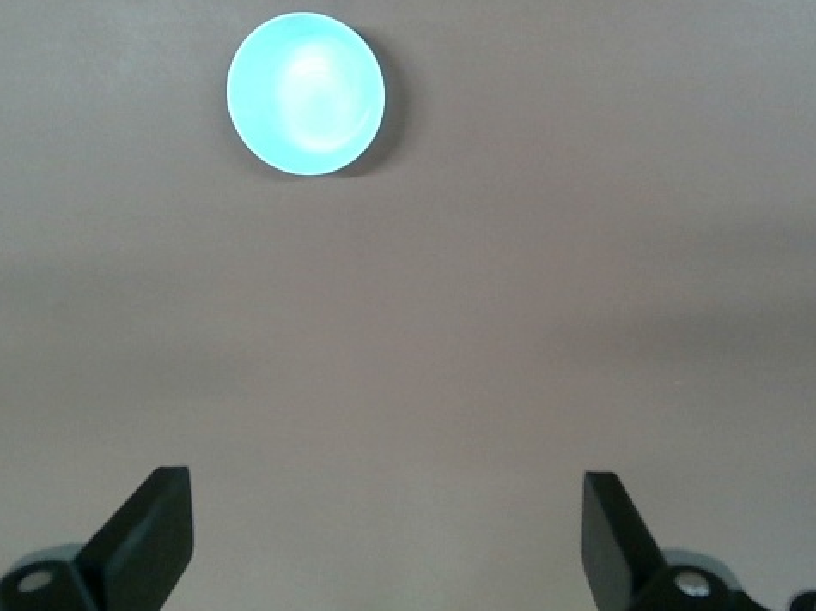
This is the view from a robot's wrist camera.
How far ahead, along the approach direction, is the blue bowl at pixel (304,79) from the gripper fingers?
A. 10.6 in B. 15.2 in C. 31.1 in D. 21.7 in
B.
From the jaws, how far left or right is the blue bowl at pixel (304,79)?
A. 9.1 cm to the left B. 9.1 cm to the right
A.
